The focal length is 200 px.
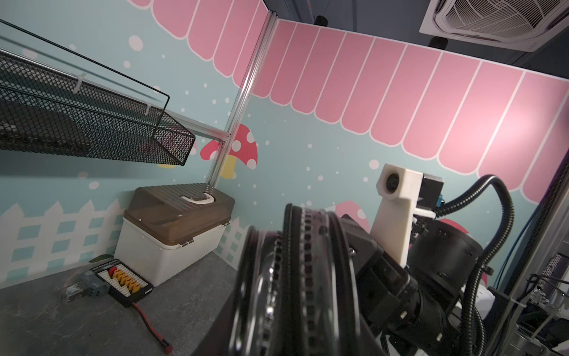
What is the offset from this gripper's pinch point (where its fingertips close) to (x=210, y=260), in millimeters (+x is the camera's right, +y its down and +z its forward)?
(-293, 263, 667)

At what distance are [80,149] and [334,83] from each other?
70.7cm

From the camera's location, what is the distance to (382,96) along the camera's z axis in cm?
67.0

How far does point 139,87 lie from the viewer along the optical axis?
52.0cm

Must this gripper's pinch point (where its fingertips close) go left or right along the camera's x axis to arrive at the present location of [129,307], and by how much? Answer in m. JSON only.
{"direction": "left", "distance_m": 0.377}

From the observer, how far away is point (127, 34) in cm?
46.7

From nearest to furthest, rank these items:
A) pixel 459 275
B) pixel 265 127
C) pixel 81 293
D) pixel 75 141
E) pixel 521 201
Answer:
1. pixel 459 275
2. pixel 75 141
3. pixel 81 293
4. pixel 521 201
5. pixel 265 127

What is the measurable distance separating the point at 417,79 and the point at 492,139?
10.33 inches

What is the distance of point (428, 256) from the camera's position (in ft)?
0.709

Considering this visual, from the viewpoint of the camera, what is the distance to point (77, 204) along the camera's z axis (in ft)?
1.646

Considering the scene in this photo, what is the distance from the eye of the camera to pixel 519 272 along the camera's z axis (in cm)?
50.8

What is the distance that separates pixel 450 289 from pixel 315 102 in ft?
2.167

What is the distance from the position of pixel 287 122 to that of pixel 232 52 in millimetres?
312

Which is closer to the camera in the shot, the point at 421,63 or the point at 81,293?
the point at 81,293

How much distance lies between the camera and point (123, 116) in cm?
49.0

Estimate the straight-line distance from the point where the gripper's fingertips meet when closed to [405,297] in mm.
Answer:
122

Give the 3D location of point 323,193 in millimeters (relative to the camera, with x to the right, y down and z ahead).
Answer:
(134, 69, 722)

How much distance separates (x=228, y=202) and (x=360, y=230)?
0.662m

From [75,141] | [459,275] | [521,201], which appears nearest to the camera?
[459,275]

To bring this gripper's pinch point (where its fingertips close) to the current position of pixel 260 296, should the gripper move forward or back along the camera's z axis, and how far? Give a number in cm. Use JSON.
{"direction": "back", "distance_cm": 3.3}

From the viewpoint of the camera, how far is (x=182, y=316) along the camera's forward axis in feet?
1.677

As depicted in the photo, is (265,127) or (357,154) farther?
(265,127)

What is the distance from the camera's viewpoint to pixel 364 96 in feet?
2.264

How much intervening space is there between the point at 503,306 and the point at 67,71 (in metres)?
1.127

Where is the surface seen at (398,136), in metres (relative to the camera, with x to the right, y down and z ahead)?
(0.363, -0.111, 0.647)

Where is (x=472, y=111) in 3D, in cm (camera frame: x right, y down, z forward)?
(54.5, -16.9, 58.3)

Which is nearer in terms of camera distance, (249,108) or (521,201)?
(521,201)
